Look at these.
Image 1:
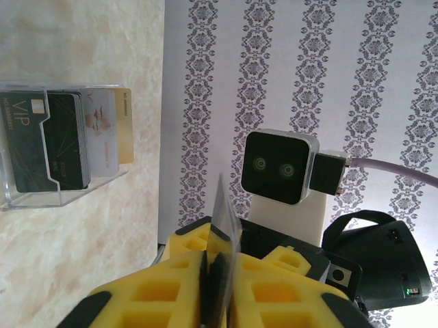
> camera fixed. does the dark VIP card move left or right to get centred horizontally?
Right
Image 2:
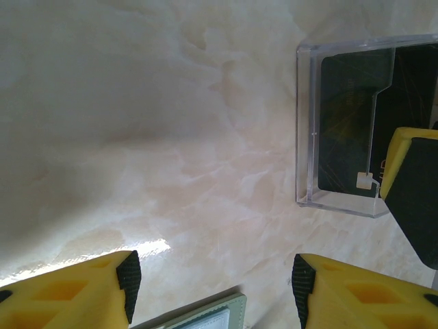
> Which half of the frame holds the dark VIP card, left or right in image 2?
Right
